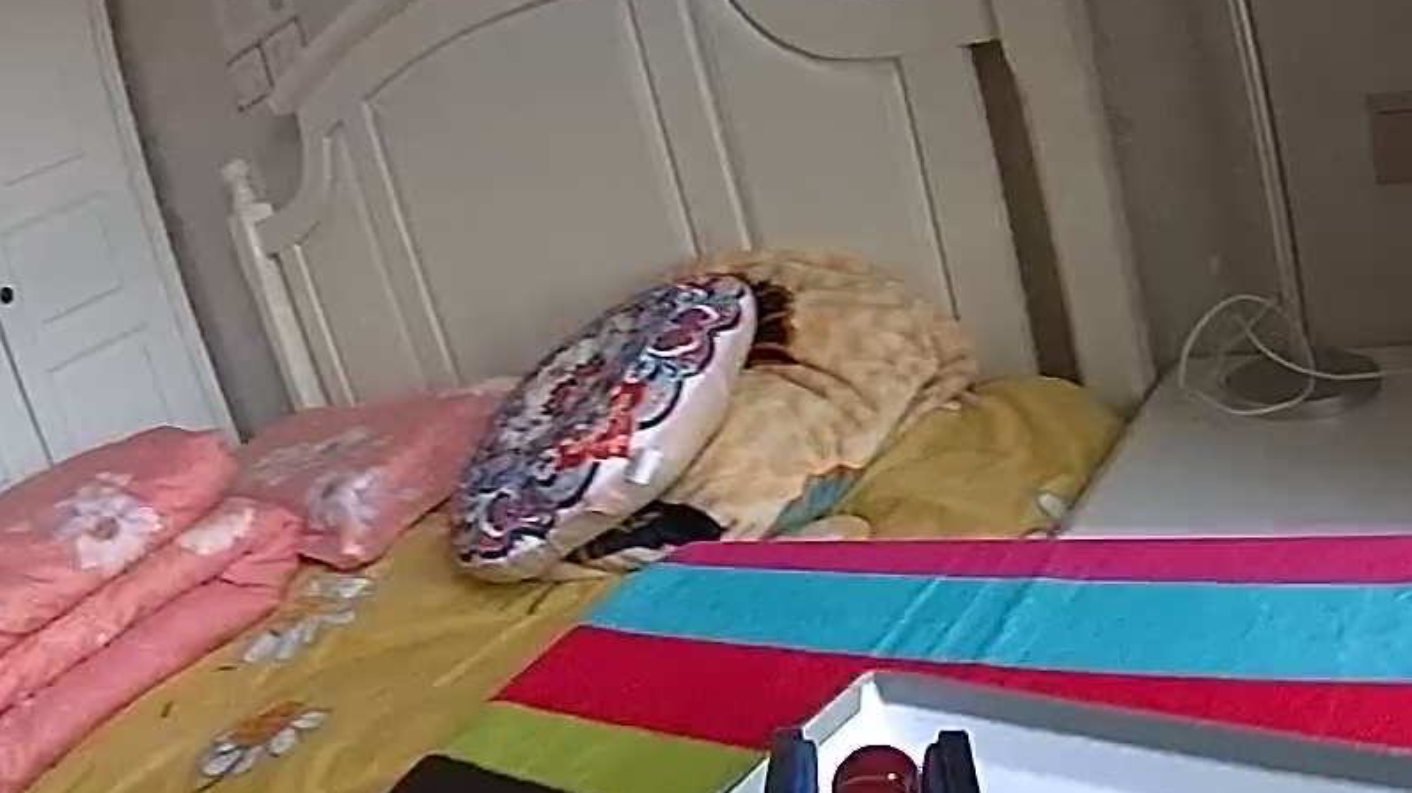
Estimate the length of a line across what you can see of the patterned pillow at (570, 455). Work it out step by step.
True span ~ 38.0 cm
Edges: (463, 563), (744, 282)
Span in the image = sqrt((744 - 463)**2 + (563 - 282)**2) = 397 px
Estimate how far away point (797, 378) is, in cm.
106.0
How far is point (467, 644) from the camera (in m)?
0.971
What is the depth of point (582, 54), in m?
1.253
